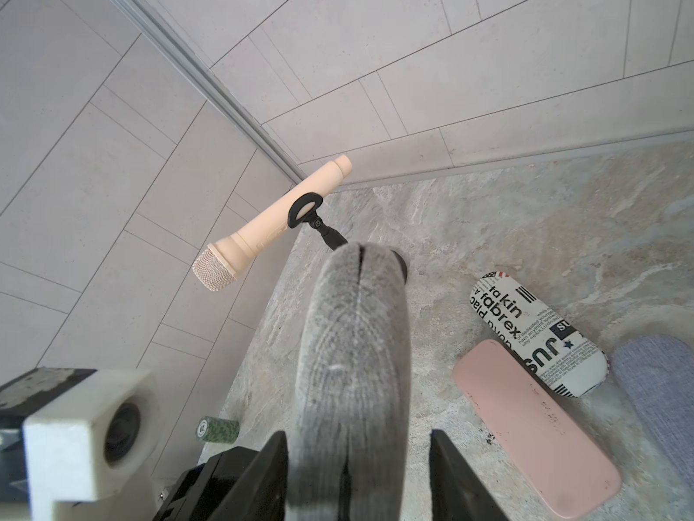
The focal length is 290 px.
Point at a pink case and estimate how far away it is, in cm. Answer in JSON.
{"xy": [572, 475], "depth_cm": 26.8}
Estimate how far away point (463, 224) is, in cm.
48.8
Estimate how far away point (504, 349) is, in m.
0.345
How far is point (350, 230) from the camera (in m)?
0.654
